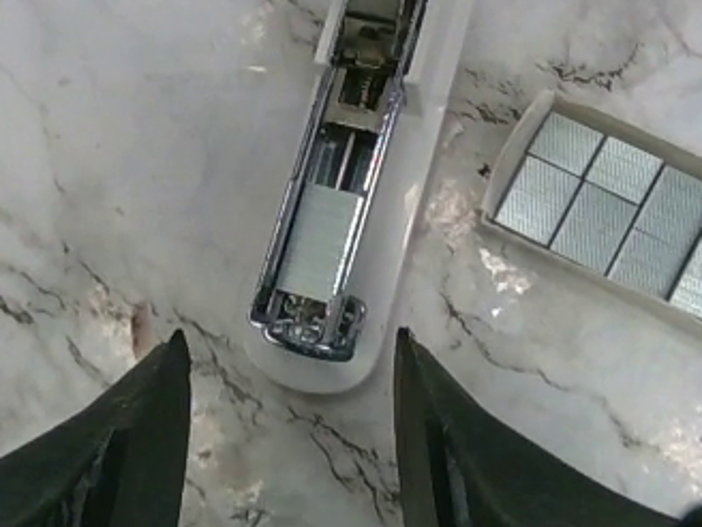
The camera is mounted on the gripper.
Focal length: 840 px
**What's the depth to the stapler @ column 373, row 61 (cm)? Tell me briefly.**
The stapler @ column 373, row 61 appears at a camera distance of 16.3 centimeters.

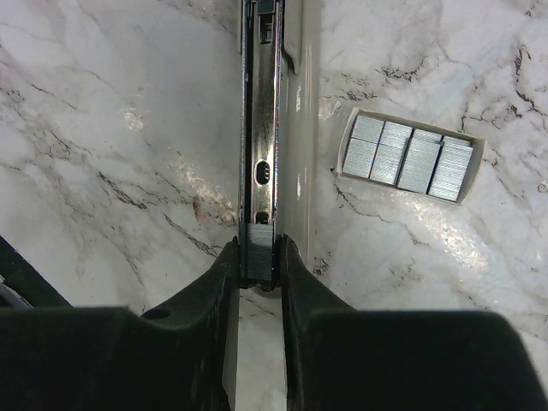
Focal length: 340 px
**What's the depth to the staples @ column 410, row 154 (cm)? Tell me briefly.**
The staples @ column 410, row 154 appears at a camera distance of 14.6 centimeters.

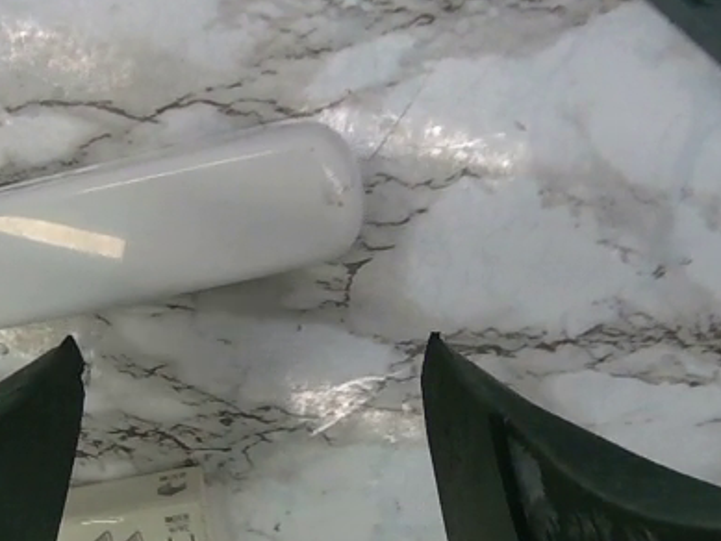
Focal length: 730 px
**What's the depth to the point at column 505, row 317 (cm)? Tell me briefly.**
The point at column 505, row 317 appears at a camera distance of 21.1 centimeters.

